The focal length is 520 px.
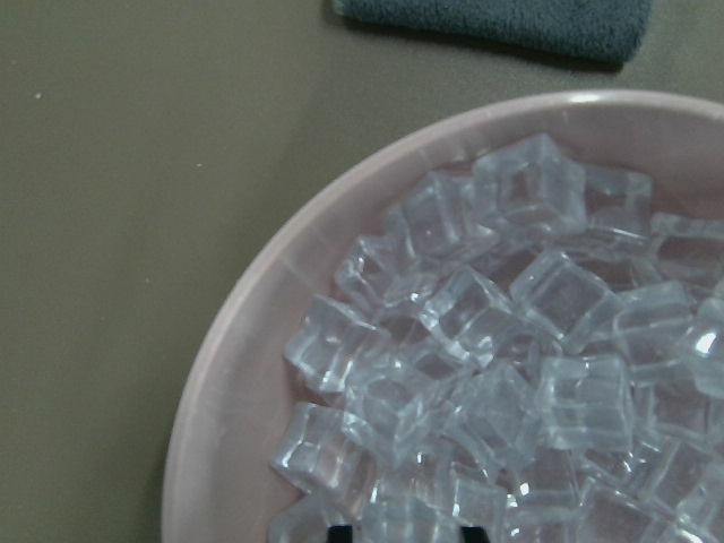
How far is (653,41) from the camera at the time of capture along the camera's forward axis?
0.211m

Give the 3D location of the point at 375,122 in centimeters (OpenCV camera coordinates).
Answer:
(0.5, -6.1, 21.6)

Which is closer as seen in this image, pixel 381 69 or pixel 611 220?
pixel 611 220

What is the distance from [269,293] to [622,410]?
109mm

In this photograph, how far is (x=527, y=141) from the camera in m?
0.132

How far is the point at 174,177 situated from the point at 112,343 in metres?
0.075

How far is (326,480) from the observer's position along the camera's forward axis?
16.7cm

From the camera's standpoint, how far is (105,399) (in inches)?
8.76

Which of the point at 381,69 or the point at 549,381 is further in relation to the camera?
the point at 381,69

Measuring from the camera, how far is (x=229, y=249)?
0.721 ft

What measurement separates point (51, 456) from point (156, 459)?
46 mm

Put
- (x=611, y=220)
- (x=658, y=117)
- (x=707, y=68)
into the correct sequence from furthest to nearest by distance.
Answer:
(x=707, y=68)
(x=611, y=220)
(x=658, y=117)

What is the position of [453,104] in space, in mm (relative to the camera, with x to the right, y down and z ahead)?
(37, -68, 215)

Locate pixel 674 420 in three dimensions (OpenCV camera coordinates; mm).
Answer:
(96, 47, 162)

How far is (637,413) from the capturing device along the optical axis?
16.3cm

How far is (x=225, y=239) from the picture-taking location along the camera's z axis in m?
0.220

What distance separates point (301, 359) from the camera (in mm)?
167

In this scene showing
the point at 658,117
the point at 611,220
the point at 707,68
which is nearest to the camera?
the point at 658,117

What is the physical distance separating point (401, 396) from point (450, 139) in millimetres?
85

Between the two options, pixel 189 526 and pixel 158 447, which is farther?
pixel 158 447

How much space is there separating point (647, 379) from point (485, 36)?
0.140 m

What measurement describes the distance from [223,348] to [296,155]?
0.381 ft

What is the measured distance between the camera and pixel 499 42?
0.702 feet
